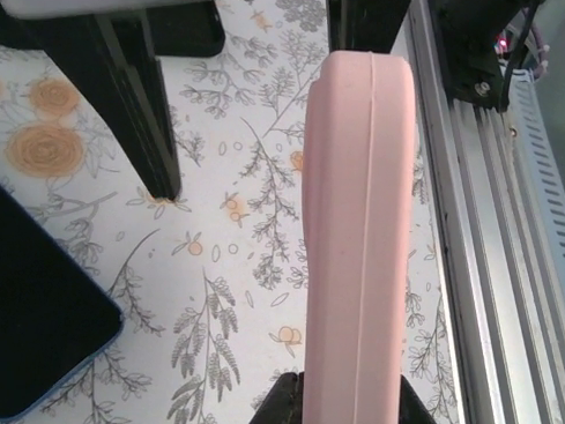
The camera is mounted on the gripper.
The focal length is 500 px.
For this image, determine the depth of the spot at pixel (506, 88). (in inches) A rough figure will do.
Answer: 19
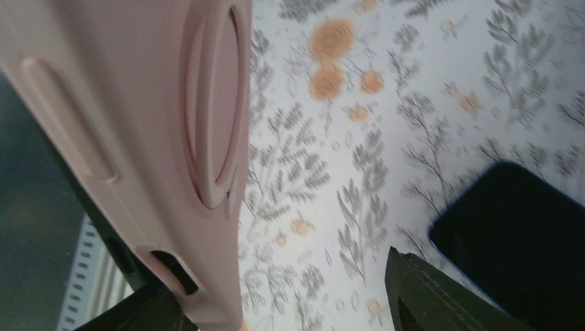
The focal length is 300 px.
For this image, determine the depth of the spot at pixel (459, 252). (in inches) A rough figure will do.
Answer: 7
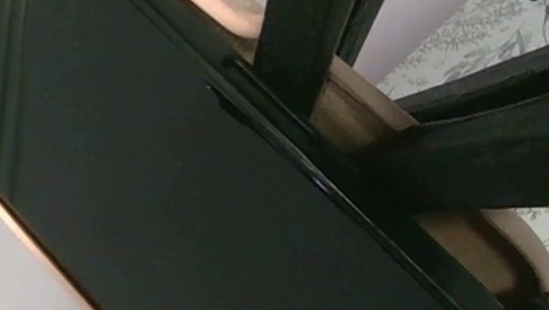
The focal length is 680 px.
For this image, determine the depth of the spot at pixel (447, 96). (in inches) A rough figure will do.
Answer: 4
